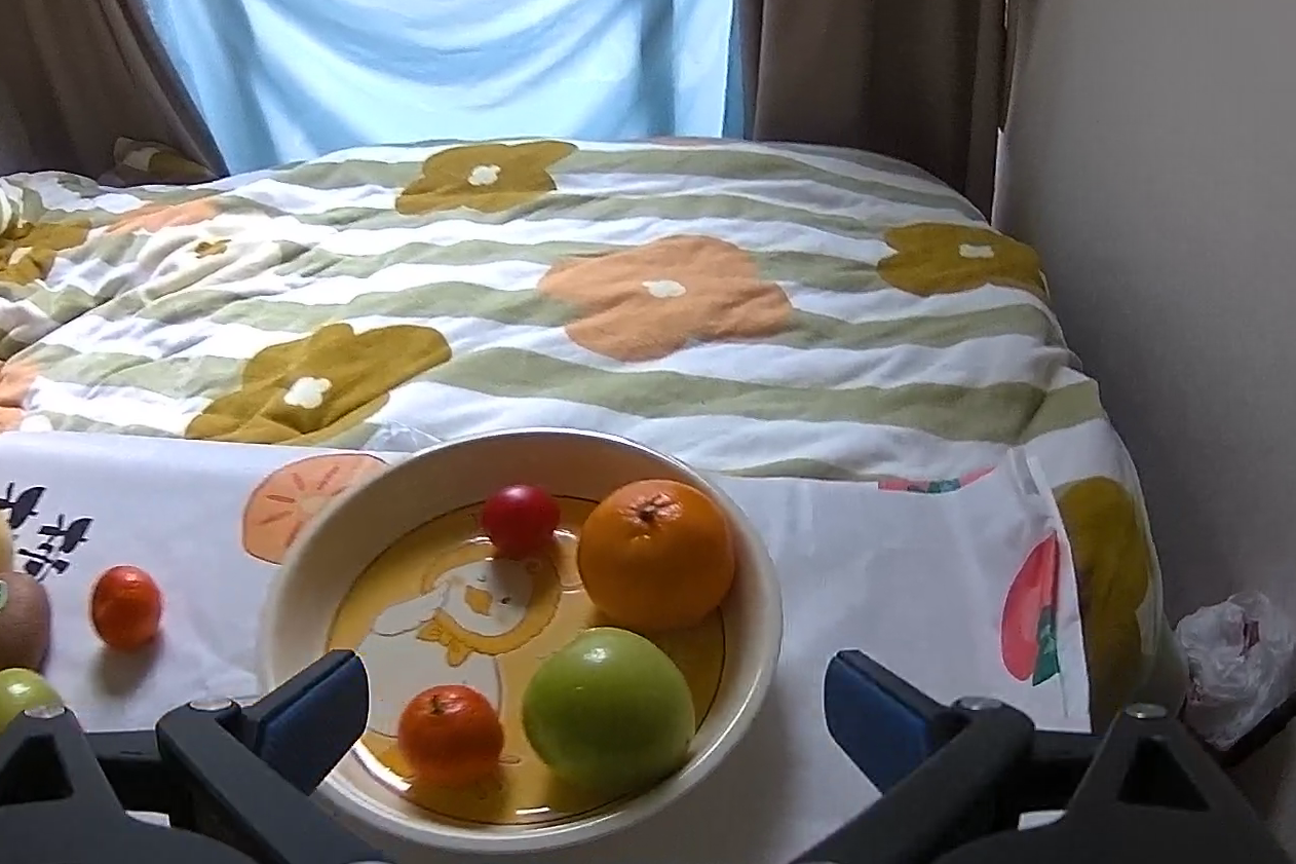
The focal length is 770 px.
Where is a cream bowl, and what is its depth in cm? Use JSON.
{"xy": [299, 593], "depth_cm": 30.0}
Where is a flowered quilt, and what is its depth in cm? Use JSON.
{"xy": [581, 310], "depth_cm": 84.0}
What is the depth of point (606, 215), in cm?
102.2
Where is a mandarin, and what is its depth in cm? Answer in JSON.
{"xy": [450, 734], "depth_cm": 24.5}
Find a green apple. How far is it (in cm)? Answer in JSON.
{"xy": [607, 708], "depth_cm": 23.0}
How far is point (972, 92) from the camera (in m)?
1.16
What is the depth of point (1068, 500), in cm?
54.9
